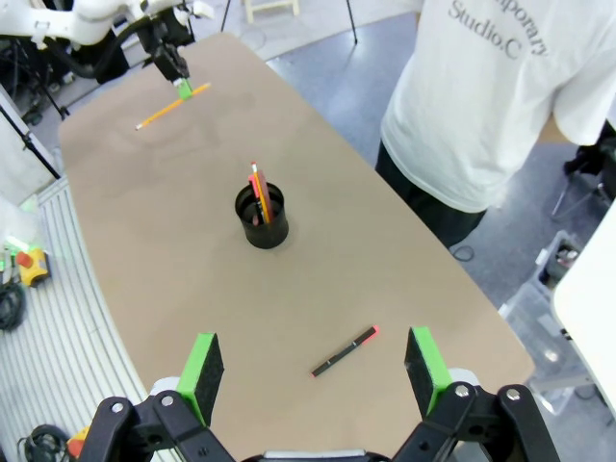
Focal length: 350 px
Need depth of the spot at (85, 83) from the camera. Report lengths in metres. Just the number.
2.29
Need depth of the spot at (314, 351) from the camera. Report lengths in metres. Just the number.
0.56
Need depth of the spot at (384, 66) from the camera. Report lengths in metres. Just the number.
2.20
